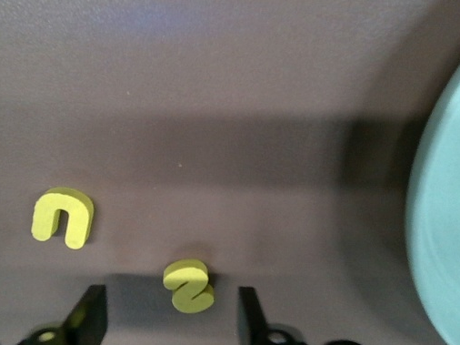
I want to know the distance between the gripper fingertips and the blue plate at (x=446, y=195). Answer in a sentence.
The separation between the fingertips and the blue plate at (x=446, y=195) measures 12.9cm.
